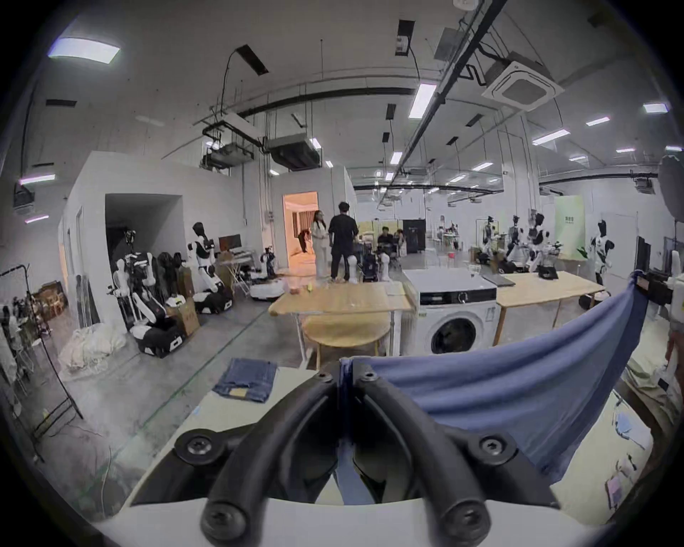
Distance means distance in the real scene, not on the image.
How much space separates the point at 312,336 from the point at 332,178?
17.594ft

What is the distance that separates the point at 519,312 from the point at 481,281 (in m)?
2.145

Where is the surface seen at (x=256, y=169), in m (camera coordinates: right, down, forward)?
(-2.496, -3.036, 5.056)

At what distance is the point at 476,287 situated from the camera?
1129mm

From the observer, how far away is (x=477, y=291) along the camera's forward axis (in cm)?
111.4

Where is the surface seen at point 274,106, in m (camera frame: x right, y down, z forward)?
(-1.233, -3.047, 2.727)

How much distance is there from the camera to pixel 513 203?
4506mm

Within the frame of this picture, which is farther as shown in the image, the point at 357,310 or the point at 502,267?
the point at 502,267

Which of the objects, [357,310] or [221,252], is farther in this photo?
[221,252]

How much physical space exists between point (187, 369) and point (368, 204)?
7.682 m

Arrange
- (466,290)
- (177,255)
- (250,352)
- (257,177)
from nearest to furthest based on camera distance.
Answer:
(466,290) < (250,352) < (177,255) < (257,177)

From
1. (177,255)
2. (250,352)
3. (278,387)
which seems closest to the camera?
(278,387)

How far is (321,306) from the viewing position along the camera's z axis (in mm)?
1347

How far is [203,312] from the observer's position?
9.451 feet

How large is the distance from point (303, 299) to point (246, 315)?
1.952 metres

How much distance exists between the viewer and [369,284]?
5.756 feet

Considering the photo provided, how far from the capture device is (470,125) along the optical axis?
5277 mm

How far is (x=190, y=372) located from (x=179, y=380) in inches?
6.45

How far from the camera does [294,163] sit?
5.010 metres

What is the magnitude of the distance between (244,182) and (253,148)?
1.061 metres

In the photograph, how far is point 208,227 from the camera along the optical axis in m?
4.263

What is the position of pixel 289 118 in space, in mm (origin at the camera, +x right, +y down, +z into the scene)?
(-1730, -5144, 5253)

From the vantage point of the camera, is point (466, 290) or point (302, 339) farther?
point (302, 339)
